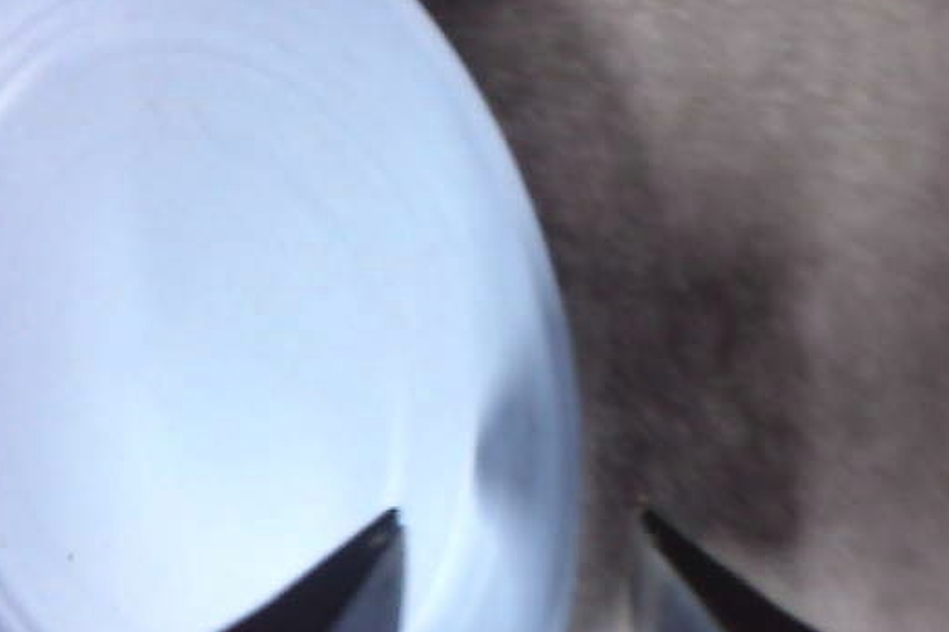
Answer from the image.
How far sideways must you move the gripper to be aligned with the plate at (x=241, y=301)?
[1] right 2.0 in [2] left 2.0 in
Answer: 2
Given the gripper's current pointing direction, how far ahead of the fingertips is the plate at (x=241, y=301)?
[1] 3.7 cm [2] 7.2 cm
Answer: 1
